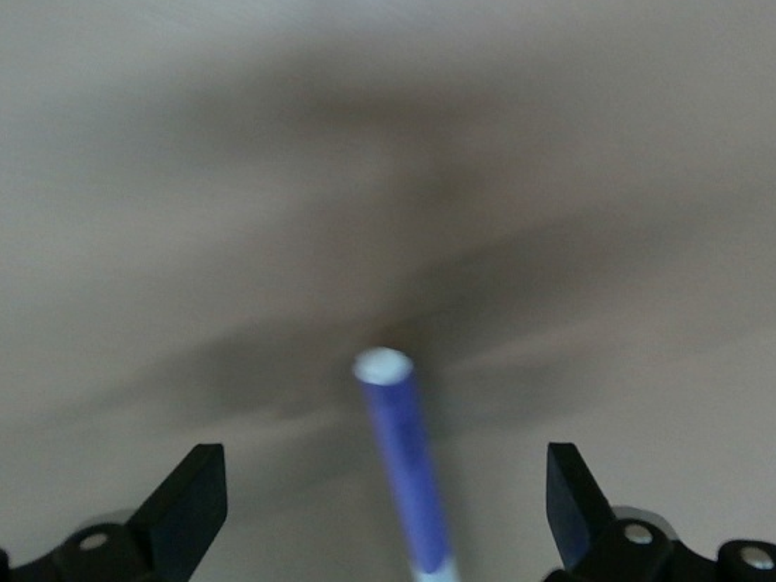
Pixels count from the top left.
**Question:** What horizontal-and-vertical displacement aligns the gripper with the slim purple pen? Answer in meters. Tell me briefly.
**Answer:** Go 0.005 m right and 0.021 m down.

